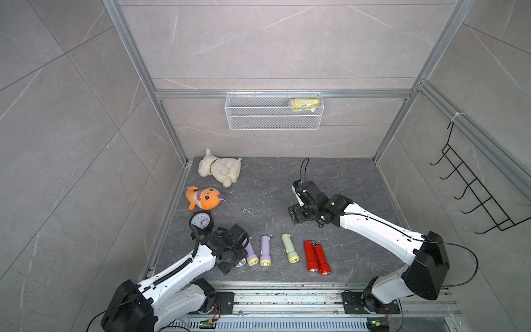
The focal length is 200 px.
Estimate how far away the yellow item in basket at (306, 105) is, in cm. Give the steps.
Opposite edges: (293, 105), (318, 105)
Physical size ≈ 10.9 cm
Size in the image = 318 − 293 = 25 px
Distance from the camera = focal length × physical size ÷ size in the image = 200 × 10.9 ÷ 25 = 87.2 cm
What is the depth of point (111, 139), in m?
0.710
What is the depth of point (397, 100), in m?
0.982
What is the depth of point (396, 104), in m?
0.998
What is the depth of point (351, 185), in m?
1.109
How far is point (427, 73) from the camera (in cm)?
85.6
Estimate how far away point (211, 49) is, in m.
0.808
